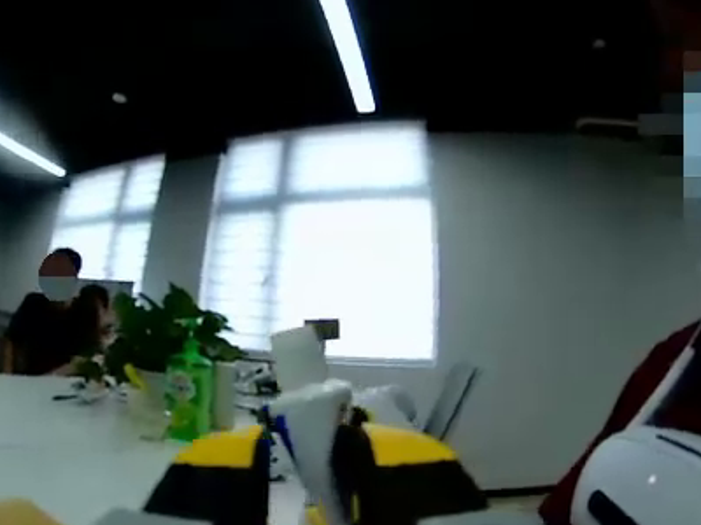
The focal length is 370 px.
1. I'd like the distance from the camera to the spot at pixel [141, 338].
Close to 80.2 centimetres.
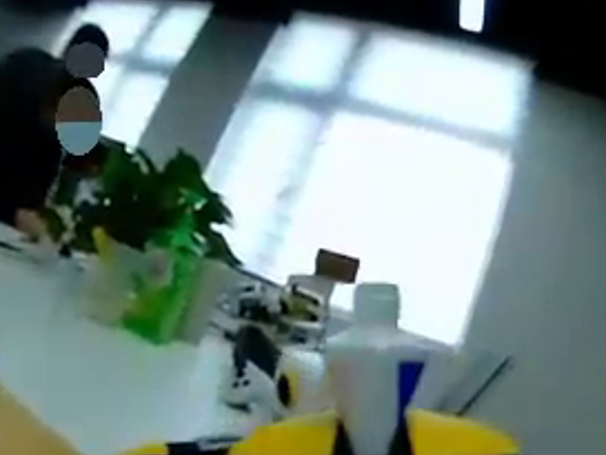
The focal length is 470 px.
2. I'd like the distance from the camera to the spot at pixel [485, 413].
Close to 206.1 centimetres.
